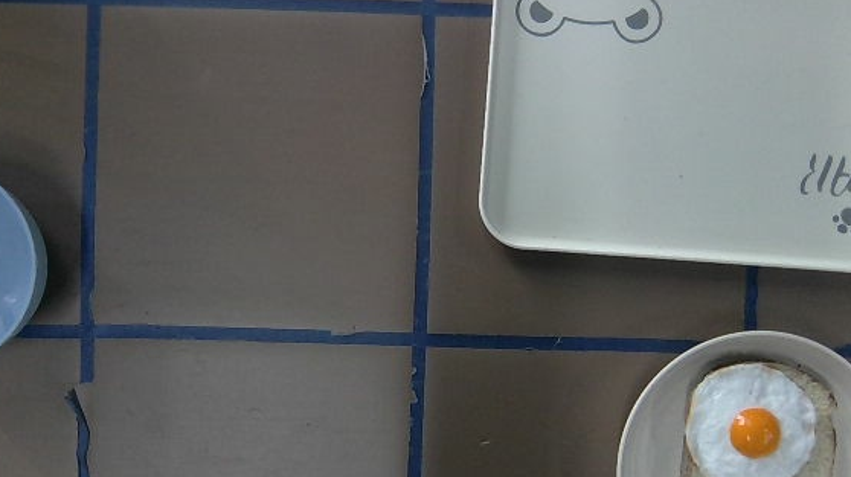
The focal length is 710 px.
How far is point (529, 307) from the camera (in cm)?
51.2
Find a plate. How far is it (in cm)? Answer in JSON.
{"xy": [651, 445], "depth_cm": 50.7}
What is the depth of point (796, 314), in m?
0.513
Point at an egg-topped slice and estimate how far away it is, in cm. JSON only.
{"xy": [752, 418], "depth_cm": 48.3}
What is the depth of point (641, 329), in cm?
51.3
